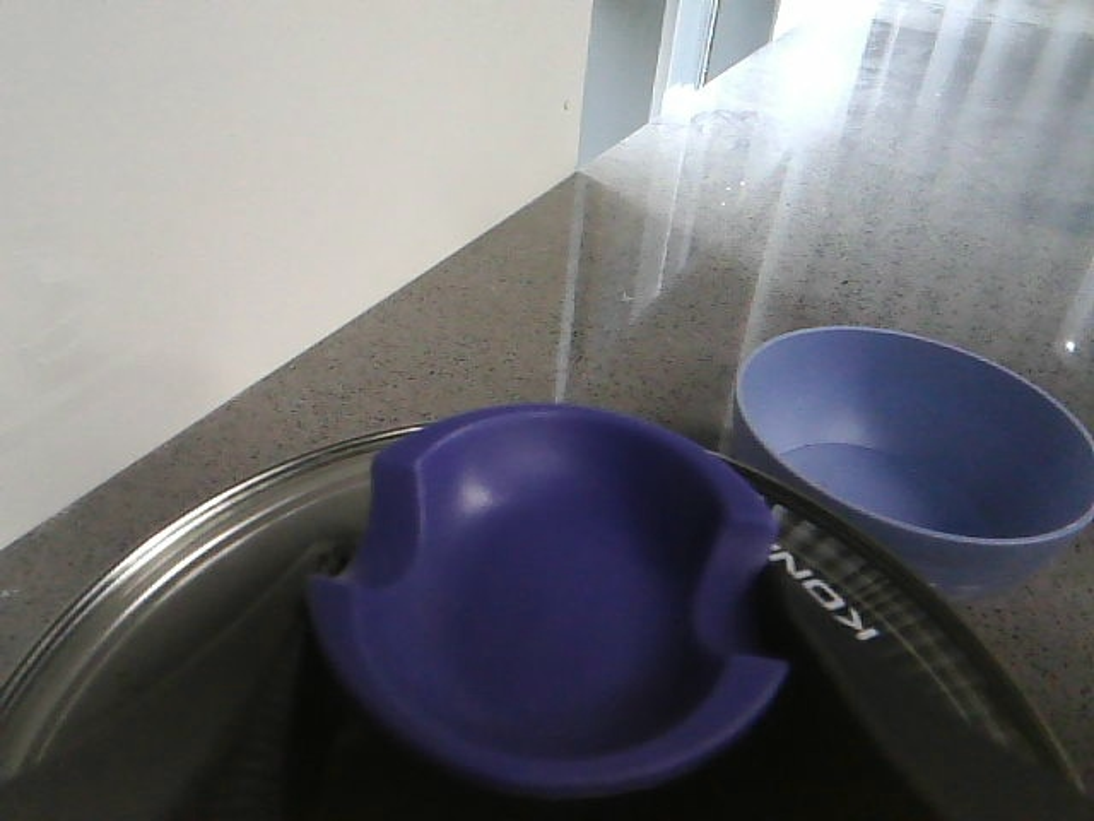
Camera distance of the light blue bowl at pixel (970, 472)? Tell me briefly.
The range from the camera to the light blue bowl at pixel (970, 472) is 41.1 cm.

